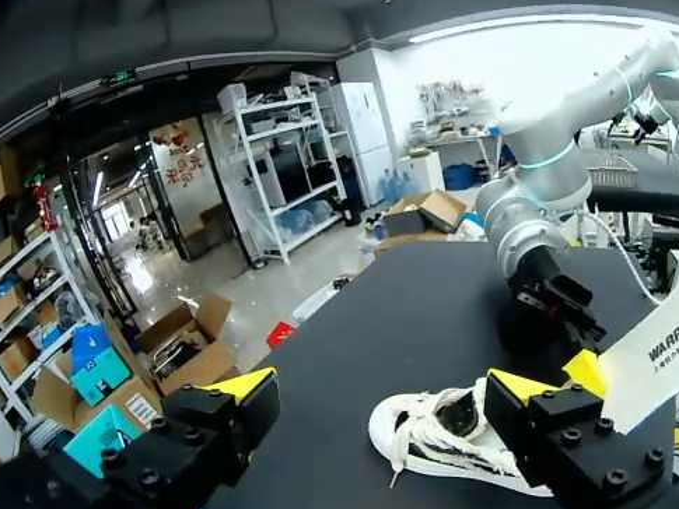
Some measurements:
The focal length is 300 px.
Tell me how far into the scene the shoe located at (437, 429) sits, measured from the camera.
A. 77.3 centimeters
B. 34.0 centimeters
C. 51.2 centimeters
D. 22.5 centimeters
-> D
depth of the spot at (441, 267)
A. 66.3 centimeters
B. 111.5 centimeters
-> A
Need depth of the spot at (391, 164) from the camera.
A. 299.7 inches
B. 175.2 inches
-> B
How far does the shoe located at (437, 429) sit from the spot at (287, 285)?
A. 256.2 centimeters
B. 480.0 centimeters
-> A
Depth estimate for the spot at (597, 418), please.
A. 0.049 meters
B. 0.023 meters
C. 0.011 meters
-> A
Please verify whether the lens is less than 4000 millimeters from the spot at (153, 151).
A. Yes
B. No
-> A
